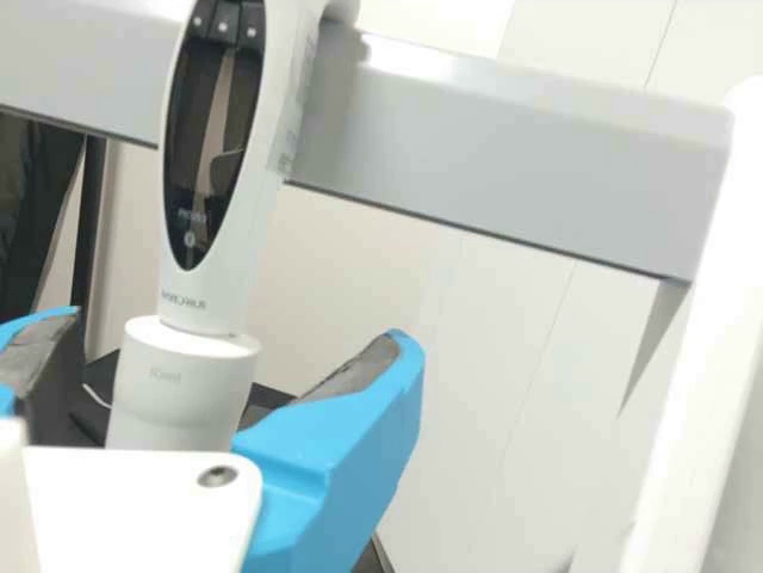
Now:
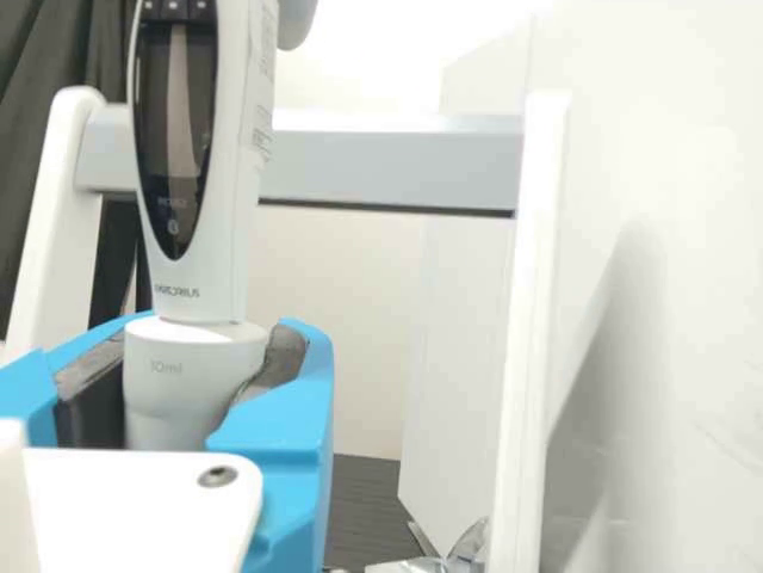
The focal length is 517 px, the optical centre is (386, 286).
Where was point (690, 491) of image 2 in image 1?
out of view
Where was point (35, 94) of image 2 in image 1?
out of view
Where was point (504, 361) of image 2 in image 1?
[625, 532]
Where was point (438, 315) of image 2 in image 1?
[453, 314]
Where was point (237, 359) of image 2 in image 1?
moved
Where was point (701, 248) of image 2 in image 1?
out of view
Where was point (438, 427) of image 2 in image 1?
[430, 449]
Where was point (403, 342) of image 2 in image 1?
[385, 293]
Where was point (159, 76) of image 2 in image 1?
moved
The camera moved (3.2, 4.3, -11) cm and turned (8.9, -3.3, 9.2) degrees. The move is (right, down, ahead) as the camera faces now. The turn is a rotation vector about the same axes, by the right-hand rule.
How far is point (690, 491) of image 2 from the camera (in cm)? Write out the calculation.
In image 1: out of view, so can't triangulate
Estimated depth: about 24.4 cm
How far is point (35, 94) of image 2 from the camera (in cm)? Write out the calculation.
In image 1: out of view, so can't triangulate
Estimated depth: about 102.3 cm
